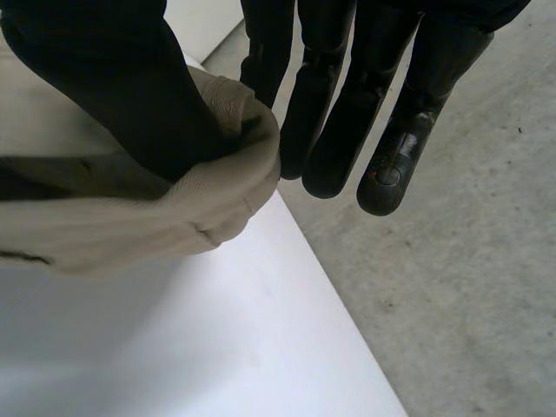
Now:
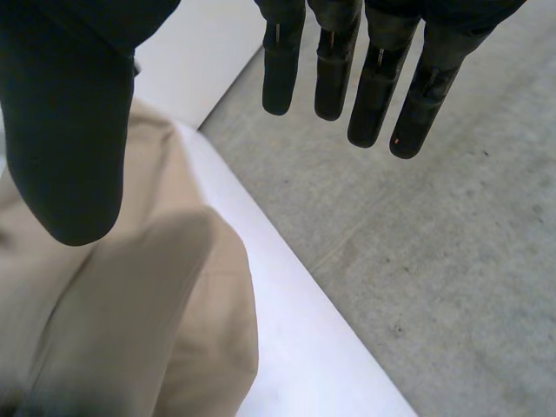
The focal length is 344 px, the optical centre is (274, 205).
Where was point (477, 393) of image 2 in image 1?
[460, 378]
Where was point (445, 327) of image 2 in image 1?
[439, 309]
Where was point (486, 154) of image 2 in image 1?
[520, 130]
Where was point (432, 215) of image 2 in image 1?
[446, 190]
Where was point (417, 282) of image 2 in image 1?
[417, 259]
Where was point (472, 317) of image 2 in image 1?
[469, 302]
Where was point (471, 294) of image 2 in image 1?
[473, 279]
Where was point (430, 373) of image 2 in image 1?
[414, 352]
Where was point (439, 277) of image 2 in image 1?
[442, 256]
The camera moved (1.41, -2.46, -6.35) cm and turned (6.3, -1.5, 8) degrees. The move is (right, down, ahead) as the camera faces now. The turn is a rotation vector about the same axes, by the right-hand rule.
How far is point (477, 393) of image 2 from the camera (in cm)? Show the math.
Same point in image 1: (460, 378)
Lens distortion: small
Corrected for the turn = (460, 378) rotated by (-6.3, 1.5, -8) degrees = (511, 400)
Disparity in x = 511 - 477 = 34 px
Pixels from centre = 511 - 274 = 237 px
Depth = (focal length * move right - pixels from centre * move ahead) / disparity = (344 * 1.41 - 237 * (-6.35)) / 34 = (485.04 - (-1504.95)) / 34 = 1989.99 / 34 = 58.5 cm
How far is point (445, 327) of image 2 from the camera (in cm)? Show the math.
Same point in image 1: (439, 309)
Lens distortion: small
Corrected for the turn = (439, 309) rotated by (-6.3, 1.5, -8) degrees = (473, 327)
Disparity in x = 473 - 445 = 28 px
Pixels from centre = 473 - 274 = 199 px
Depth = (focal length * move right - pixels from centre * move ahead) / disparity = (344 * 1.41 - 199 * (-6.35)) / 28 = (485.04 - (-1263.65)) / 28 = 1748.69 / 28 = 62.5 cm
